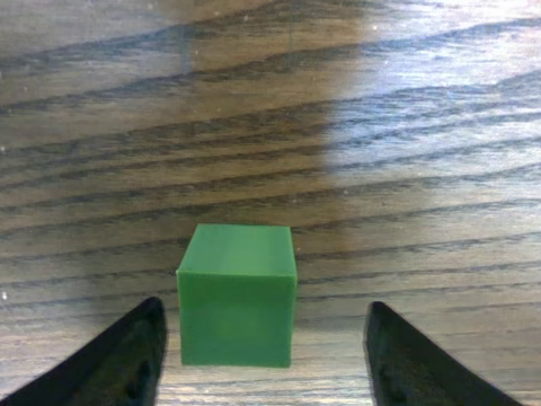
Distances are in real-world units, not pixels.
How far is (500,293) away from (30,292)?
143 millimetres

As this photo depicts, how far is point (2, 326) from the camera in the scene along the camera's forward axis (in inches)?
4.43

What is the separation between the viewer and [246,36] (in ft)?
0.286

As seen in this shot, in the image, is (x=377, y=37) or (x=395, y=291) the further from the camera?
(x=395, y=291)

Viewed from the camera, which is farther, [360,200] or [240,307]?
[360,200]

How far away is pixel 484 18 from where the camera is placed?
0.087 meters

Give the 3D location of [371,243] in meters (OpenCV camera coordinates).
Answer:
(0.029, 0.011, 0.106)

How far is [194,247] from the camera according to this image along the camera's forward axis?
90mm

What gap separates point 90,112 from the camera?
9.2cm

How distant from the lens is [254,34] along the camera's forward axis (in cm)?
8.7

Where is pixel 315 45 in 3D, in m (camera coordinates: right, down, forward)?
(0.011, -0.037, 0.088)

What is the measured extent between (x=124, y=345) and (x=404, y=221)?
0.253 feet

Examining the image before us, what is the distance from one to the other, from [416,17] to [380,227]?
0.053 m

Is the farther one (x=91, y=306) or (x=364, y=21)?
(x=91, y=306)

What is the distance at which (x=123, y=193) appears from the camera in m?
0.099

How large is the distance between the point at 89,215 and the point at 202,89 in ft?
0.154

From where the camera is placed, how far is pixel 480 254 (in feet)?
0.355
